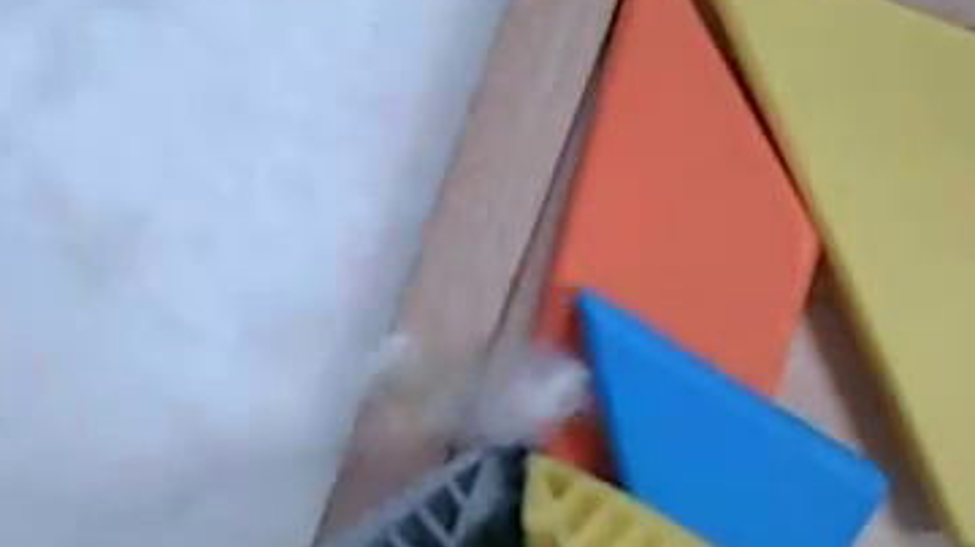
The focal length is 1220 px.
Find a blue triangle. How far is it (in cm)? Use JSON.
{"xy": [708, 453], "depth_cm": 11.8}
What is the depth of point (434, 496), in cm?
11.3
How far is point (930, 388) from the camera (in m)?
0.121
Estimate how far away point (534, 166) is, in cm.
11.9
